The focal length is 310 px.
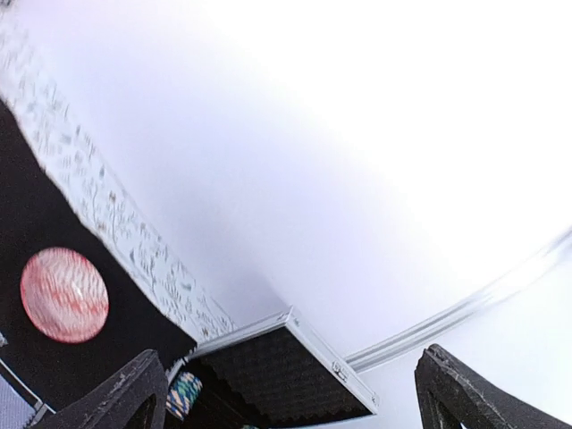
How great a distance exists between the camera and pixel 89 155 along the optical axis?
0.491 metres

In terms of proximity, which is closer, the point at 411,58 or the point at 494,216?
the point at 411,58

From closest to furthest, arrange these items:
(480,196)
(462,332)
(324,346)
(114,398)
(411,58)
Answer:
1. (114,398)
2. (324,346)
3. (411,58)
4. (480,196)
5. (462,332)

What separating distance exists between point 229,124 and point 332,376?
384 millimetres

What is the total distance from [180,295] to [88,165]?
0.295m

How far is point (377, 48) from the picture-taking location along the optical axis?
14.94 inches

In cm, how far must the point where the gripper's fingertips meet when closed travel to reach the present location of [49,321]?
33.9

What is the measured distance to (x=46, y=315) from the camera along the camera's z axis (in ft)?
0.875

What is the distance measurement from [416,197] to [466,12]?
0.998 feet

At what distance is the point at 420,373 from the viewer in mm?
92

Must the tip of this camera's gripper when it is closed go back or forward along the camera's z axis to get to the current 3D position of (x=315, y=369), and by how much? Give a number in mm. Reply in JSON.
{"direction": "forward", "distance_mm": 237}

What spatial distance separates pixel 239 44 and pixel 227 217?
0.282 meters

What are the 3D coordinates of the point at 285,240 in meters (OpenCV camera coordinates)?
(-0.004, 0.046, 0.505)

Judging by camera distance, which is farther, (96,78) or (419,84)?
(96,78)

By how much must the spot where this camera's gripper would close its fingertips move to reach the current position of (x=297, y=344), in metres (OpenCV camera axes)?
(0.009, 0.094, 0.225)

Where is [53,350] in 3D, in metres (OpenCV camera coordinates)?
(-0.286, 0.168, 0.269)

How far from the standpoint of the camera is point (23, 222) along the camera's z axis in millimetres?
315

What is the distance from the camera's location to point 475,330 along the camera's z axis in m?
0.437

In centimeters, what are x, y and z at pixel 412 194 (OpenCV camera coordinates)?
(19.2, -2.9, 44.2)

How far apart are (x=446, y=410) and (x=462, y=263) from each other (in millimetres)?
463

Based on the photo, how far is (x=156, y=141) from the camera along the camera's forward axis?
0.485m

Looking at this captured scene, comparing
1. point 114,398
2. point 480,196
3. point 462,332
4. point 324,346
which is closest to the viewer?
point 114,398

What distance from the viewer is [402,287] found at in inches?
19.60

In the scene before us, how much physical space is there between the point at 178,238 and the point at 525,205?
62.5cm

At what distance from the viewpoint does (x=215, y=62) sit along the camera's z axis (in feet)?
1.390

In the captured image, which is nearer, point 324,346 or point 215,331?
point 324,346

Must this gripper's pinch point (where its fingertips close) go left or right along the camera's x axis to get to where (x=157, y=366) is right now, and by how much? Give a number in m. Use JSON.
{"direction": "left", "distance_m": 0.047}
